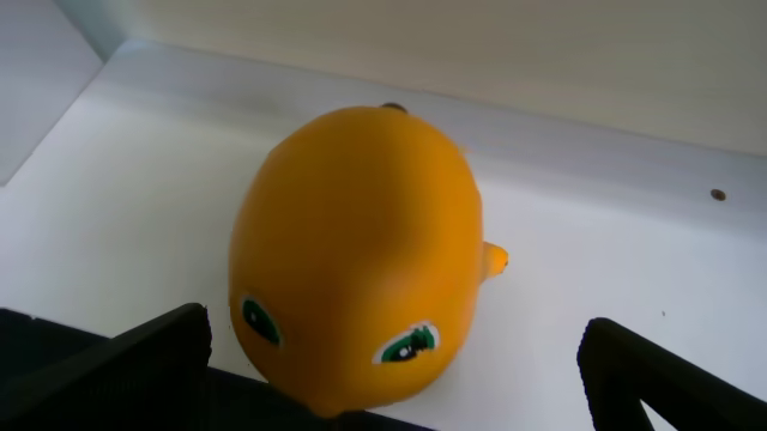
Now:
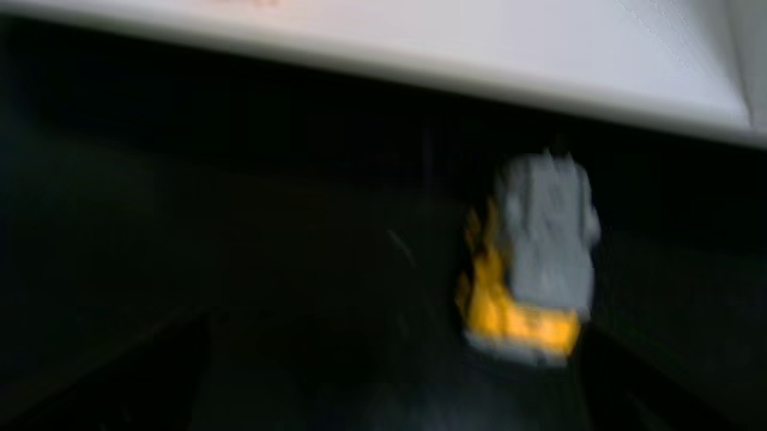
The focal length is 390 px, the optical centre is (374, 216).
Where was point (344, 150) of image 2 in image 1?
out of view
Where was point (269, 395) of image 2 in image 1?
out of view
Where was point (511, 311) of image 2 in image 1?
out of view
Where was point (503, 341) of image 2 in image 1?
out of view
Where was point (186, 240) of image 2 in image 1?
out of view
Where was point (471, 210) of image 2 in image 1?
out of view
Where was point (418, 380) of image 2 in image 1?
out of view
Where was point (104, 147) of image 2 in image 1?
out of view
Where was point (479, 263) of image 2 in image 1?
out of view
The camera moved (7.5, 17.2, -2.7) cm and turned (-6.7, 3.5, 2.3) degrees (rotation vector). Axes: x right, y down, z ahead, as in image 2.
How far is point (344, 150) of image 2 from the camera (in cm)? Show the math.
Match in image 1: out of view, so can't triangulate
Depth ≈ 29.0 cm
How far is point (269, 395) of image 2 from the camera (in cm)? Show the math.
Match in image 1: out of view, so can't triangulate
Depth ≈ 22.3 cm
